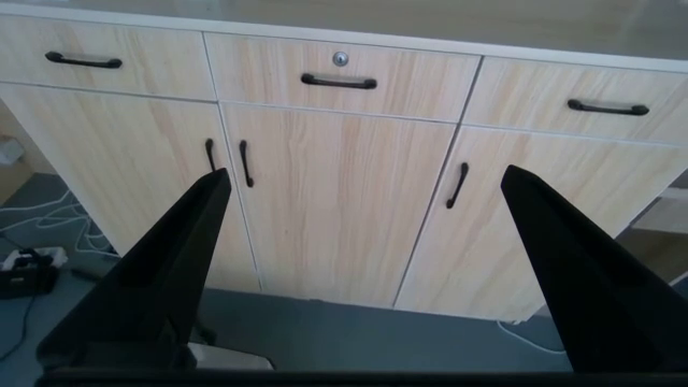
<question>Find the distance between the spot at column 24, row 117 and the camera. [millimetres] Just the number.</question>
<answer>743</answer>
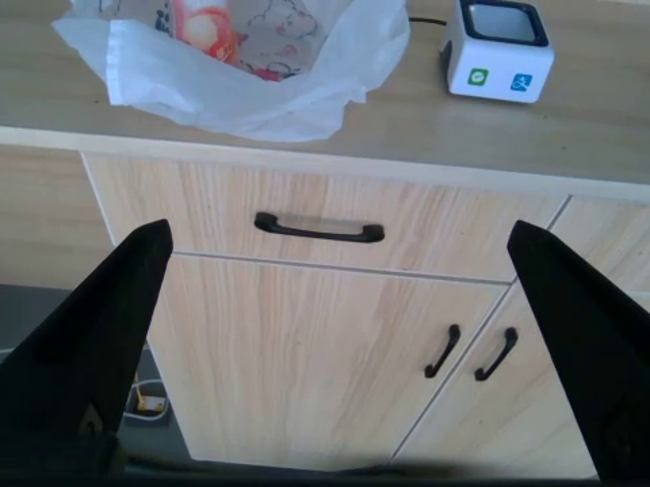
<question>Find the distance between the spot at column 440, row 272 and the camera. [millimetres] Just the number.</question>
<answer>502</answer>
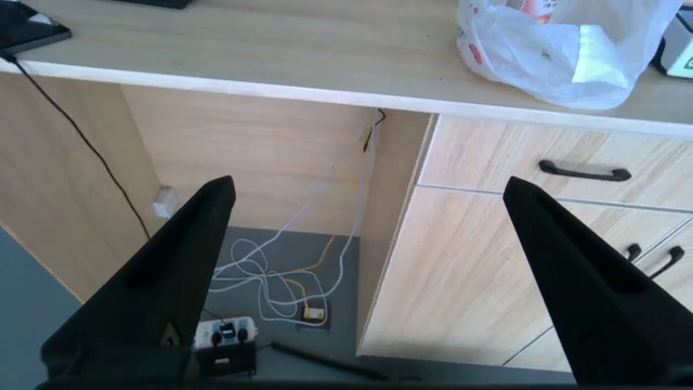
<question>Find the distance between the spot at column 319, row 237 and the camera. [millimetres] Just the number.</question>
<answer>1384</answer>
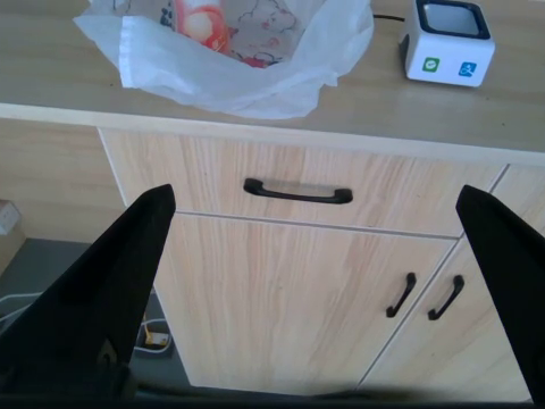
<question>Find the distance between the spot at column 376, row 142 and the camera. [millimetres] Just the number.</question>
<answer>392</answer>
